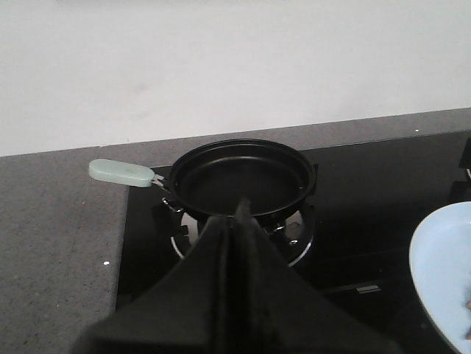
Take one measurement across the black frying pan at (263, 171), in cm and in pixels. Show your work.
Physical span ≈ 22.9 cm
Edge pixels: (89, 170), (313, 186)
Span in the image = √((313 − 89)² + (186 − 170)²) = 225 px
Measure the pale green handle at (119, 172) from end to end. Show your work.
Physical span ≈ 6.4 cm
Edge pixels: (89, 167), (154, 178)
Span in the image = √((154 − 89)² + (178 − 167)²) = 66 px
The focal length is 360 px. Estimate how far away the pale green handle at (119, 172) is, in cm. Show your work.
Depth = focal length × physical span / span in the image = 360 × 6.4 / 66 = 34.9 cm
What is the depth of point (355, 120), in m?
0.726
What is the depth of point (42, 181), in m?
0.564
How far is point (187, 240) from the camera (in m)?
0.422
